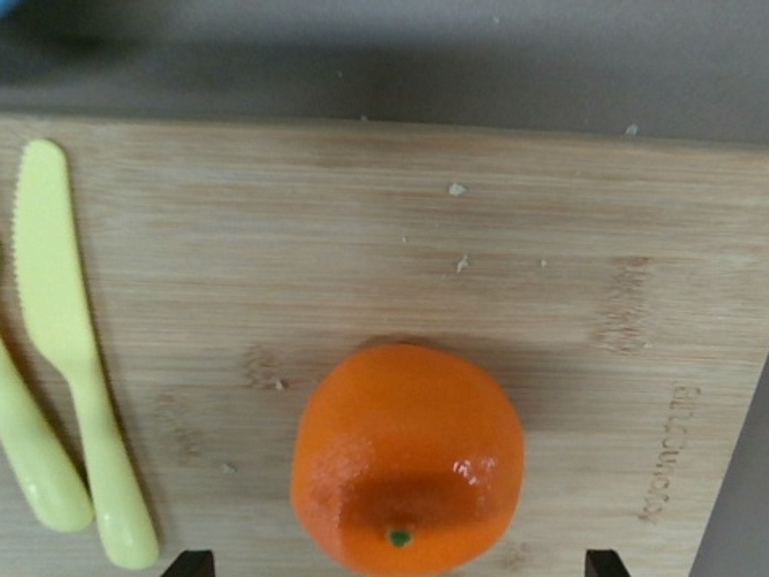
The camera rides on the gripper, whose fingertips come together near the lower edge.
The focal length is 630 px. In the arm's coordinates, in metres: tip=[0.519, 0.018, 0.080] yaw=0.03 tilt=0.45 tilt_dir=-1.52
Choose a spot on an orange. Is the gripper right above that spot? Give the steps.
Orange: at (406, 485)
Spot straight below the gripper: (404, 514)
Gap right in the picture ≈ 0.001 m
Gap up in the picture ≈ 0.008 m
Picture right, in the arm's axes = (cos(yaw), sin(yaw)) = (cos(0.03), sin(0.03)) = (1.000, 0.030)
Picture up, in the arm's axes = (-sin(yaw), cos(yaw)) = (-0.030, 1.000)
Move = gap right × picture right + gap up × picture up = 0.001 × (1.000, 0.030) + 0.008 × (-0.030, 1.000) = (0.001, 0.008) m
New position = tip + move = (0.519, 0.018) + (0.001, 0.008) = (0.520, 0.026) m
Length of the move = √(0.001² + 0.008²) = 0.008 m
Lined up (within 0.02 m)? 0.008 < 0.02, so yes
